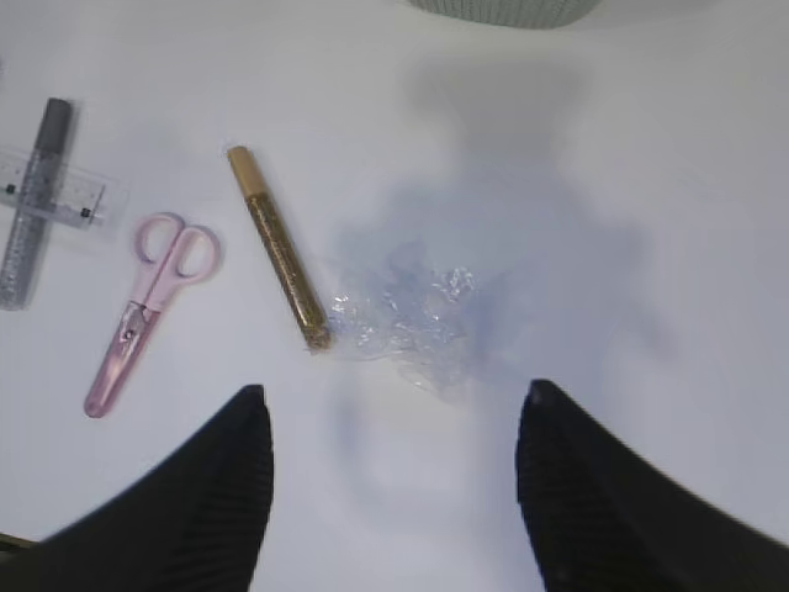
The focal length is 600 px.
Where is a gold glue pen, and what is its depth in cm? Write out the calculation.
Pixel: (300, 292)
Opposite edges: (235, 147), (325, 350)
Size in pixels = √((325 - 235)² + (350 - 147)²) = 222 px
Real size ≈ 13.0 cm
Depth = focal length × real size / size in pixels = 600 × 13.0 / 222 = 35.1 cm
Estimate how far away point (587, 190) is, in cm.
34.2
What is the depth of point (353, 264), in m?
0.348
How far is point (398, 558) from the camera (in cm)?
32.6
